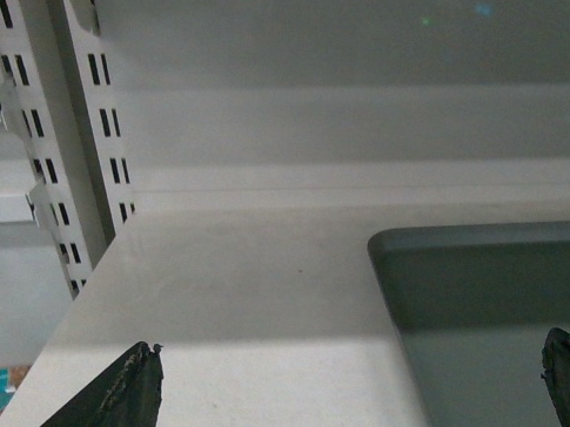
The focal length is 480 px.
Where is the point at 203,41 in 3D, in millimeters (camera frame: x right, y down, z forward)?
(-72, -154, 440)

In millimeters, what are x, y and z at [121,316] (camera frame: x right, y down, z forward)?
(-119, 75, 347)

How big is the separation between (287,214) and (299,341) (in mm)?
194

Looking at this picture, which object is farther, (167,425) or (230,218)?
(230,218)

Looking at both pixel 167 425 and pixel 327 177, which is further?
pixel 327 177

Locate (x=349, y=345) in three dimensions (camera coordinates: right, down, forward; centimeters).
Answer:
(4.2, 8.7, 30.6)

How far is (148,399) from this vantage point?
0.305 feet

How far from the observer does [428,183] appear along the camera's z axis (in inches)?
19.43

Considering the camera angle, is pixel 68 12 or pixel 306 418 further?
pixel 68 12

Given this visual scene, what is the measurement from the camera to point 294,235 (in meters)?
0.447

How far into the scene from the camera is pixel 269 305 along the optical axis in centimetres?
35.1

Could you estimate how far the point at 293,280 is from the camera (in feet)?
1.244

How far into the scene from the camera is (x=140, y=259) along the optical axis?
0.418 metres

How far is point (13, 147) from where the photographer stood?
1.546 ft

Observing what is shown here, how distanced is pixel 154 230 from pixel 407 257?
0.791 feet

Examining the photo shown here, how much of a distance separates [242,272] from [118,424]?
313 millimetres

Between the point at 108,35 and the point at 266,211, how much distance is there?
21.4 cm

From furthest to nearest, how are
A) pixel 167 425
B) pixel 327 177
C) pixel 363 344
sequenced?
pixel 327 177 → pixel 363 344 → pixel 167 425

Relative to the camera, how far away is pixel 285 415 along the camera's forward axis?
0.843 feet

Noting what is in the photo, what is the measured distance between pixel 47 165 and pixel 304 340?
333mm

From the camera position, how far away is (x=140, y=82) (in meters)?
0.453

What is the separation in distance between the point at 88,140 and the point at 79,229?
0.324 feet

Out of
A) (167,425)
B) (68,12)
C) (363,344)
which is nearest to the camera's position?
(167,425)
